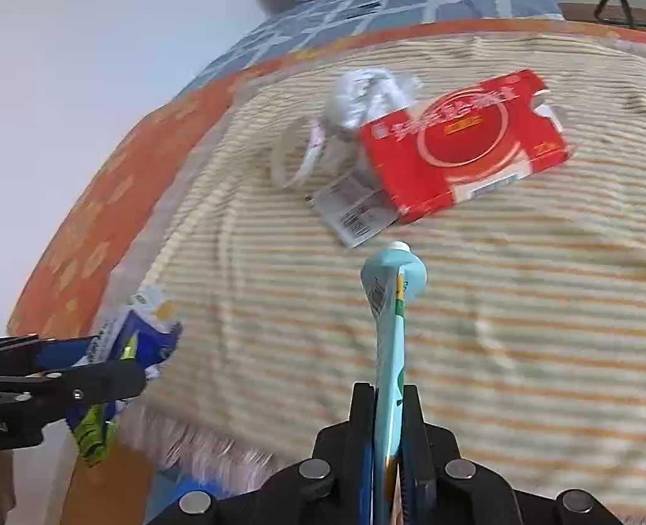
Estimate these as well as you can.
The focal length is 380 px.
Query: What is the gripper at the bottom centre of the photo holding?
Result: It is holding a flattened pale blue tube with a rounded end and a white tip.
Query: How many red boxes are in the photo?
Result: There is one red box.
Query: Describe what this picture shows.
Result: A black gripper holds a pale blue tube above a striped cloth with a red box, a white plastic item and a ring-shaped roll on it, while another black gripper at the left holds a crumpled blue and green packet.
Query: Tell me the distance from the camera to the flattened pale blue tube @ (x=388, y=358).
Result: Roughly 104 millimeters.
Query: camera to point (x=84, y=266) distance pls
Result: 503 millimeters.
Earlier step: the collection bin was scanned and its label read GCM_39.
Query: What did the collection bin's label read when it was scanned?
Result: GCM_39
